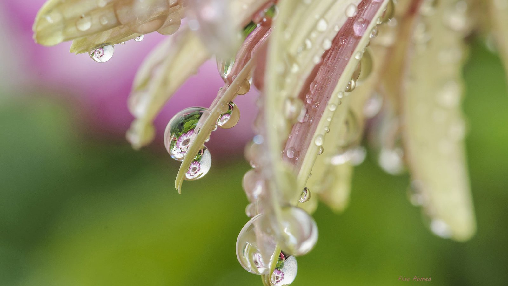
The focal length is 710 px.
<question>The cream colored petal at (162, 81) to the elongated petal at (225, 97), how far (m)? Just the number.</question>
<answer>0.005</answer>
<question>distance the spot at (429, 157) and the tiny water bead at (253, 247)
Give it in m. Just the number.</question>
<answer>0.024</answer>
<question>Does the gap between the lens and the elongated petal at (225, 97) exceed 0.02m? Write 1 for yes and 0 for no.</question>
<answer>1</answer>
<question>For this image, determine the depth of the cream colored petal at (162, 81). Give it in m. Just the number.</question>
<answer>0.049</answer>
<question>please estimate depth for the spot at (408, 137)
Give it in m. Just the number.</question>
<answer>0.063</answer>
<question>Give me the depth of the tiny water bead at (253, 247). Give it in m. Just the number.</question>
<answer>0.045</answer>
